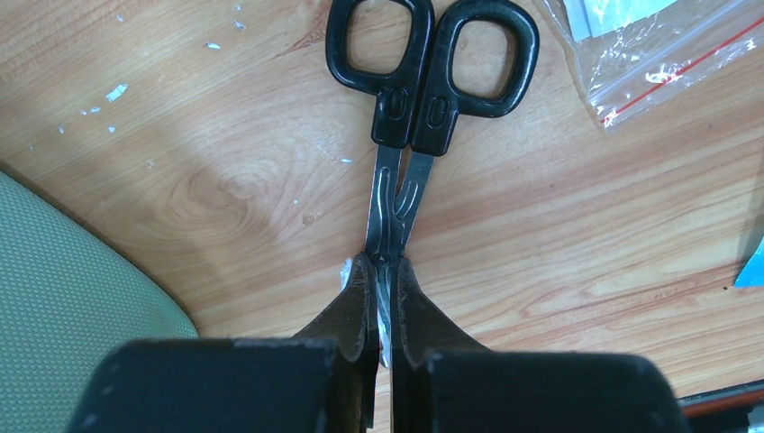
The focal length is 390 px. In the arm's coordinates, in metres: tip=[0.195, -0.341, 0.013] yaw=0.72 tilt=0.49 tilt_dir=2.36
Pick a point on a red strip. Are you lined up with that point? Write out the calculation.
Red strip: pixel (725, 44)
Spot straight below the gripper: (385, 261)
Gap right in the picture ≈ 0.098 m
Gap up in the picture ≈ 0.079 m
Picture right, in the arm's axes = (cos(yaw), sin(yaw)) = (cos(0.72), sin(0.72)) = (0.752, 0.659)
Picture up, in the arm's axes = (-sin(yaw), cos(yaw)) = (-0.659, 0.752)
Move = gap right · picture right + gap up · picture up = 0.098 · (0.752, 0.659) + 0.079 · (-0.659, 0.752) = (0.022, 0.124) m
Target = tip + move = (0.195, -0.341) + (0.022, 0.124) = (0.217, -0.217) m
Distance to move = √(0.022² + 0.124²) = 0.126 m
Lined up (within 0.02 m)? 0.126 ≥ 0.02, so no
